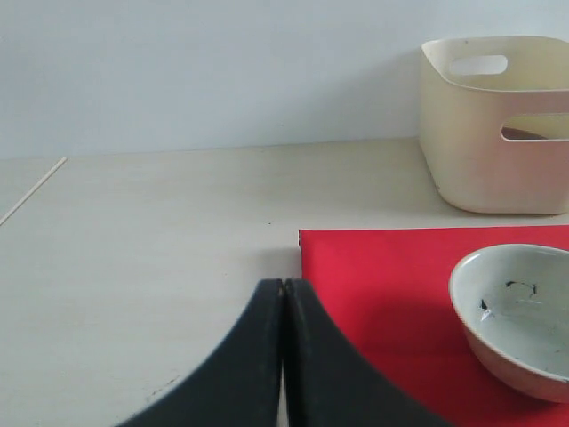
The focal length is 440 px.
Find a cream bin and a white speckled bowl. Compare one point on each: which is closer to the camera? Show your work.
Cream bin: at (489, 133), depth ≈ 42.5 cm
White speckled bowl: at (516, 311), depth ≈ 34.0 cm
Depths: 34.0 < 42.5
Answer: white speckled bowl
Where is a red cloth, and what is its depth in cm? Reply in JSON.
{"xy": [373, 285], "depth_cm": 37.9}
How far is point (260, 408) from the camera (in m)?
0.062
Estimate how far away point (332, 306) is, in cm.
36.1
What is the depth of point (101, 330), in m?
0.376
